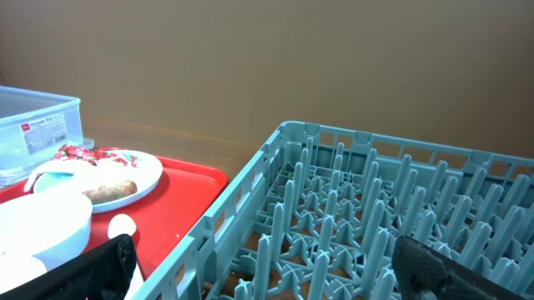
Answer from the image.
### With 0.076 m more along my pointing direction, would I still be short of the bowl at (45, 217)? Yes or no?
yes

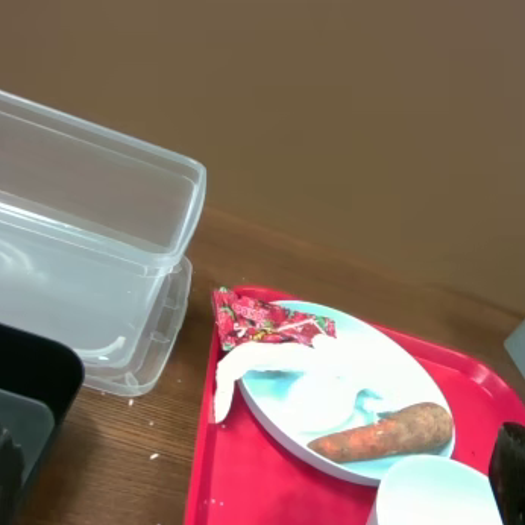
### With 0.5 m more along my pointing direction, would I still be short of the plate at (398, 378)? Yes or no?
no

